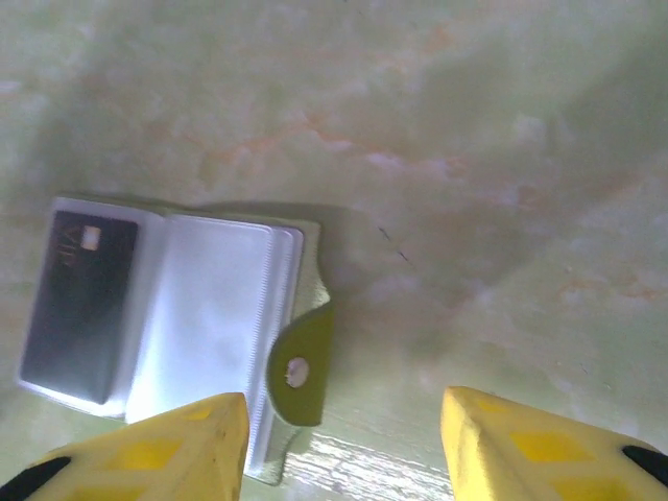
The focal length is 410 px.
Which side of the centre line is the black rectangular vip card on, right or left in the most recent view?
Left.
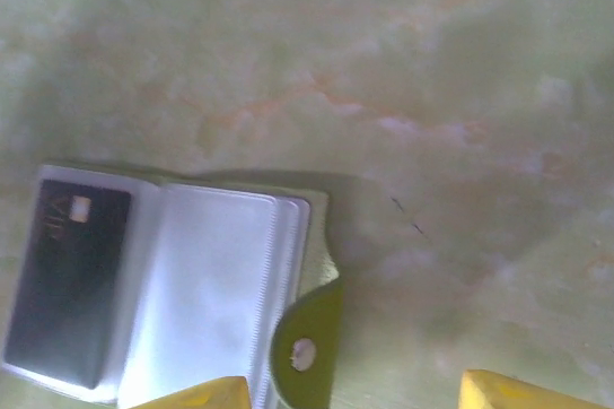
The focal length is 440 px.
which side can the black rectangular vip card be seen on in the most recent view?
Left.
